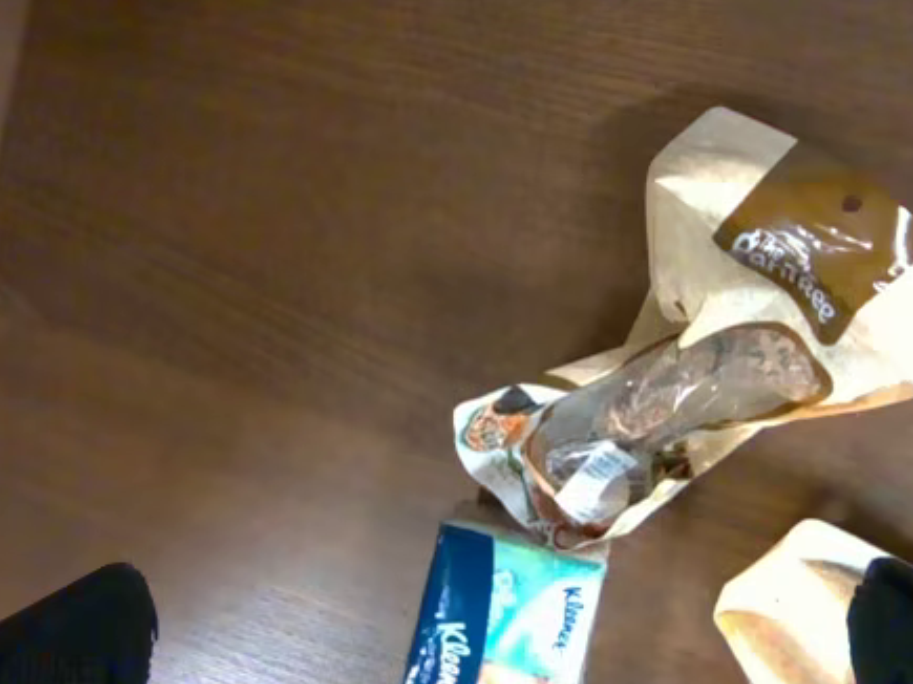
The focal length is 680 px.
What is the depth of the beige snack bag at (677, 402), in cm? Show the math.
Physical size ~ 19.8 cm
Endpoints: (545, 535), (887, 194)
Size in the image = sqrt((887 - 545)**2 + (535 - 194)**2) = 483 px
Distance = focal length * physical size / size in the image = 680 * 19.8 / 483 = 27.9 cm
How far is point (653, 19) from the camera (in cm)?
33.0
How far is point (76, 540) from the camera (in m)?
0.391
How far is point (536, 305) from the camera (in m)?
0.340
